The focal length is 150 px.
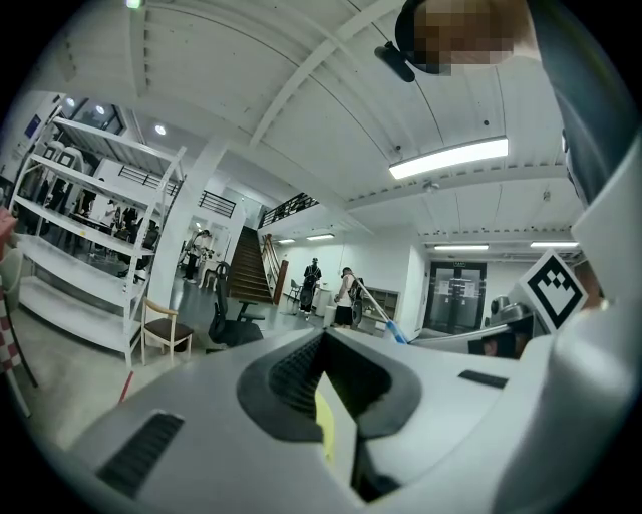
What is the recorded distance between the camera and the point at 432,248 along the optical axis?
3.81 metres

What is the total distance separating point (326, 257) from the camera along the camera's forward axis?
452.9 cm

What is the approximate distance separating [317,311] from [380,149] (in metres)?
3.56

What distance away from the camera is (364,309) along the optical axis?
315.6 centimetres

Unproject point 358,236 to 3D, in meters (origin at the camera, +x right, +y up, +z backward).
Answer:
(1.001, 0.533, -3.939)

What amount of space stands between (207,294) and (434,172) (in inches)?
180.96

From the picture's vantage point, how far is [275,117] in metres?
1.34

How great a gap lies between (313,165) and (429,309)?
5264 mm

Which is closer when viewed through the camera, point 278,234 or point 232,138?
point 232,138

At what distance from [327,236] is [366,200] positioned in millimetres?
1912

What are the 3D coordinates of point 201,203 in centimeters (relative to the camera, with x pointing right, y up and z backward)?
(-475.0, 210.7, -489.3)

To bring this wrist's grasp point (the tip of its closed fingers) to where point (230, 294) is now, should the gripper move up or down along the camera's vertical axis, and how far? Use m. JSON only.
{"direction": "down", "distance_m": 0.815}

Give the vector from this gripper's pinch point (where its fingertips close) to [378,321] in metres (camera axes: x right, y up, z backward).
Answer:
(1.089, -1.194, -2.535)

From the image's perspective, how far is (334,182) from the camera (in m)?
2.36

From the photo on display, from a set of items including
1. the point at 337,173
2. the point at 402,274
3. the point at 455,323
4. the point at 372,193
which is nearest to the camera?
the point at 337,173

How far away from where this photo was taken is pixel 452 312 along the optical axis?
11.936 feet

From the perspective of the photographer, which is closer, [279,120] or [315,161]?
[279,120]

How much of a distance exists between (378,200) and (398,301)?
195.4 cm

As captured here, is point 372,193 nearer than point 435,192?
No

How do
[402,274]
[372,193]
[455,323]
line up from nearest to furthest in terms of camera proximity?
1. [372,193]
2. [402,274]
3. [455,323]

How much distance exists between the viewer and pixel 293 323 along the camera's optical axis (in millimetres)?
2631

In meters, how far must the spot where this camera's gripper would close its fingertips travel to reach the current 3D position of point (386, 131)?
1.91

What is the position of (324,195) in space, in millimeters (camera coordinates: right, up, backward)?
(61, 1076, -2545)

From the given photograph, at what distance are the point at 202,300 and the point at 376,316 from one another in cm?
343.9

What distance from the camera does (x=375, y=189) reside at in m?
2.27

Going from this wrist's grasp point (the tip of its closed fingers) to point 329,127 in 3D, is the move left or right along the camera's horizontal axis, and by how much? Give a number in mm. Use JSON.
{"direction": "right", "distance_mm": 87}

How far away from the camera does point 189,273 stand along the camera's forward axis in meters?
3.21
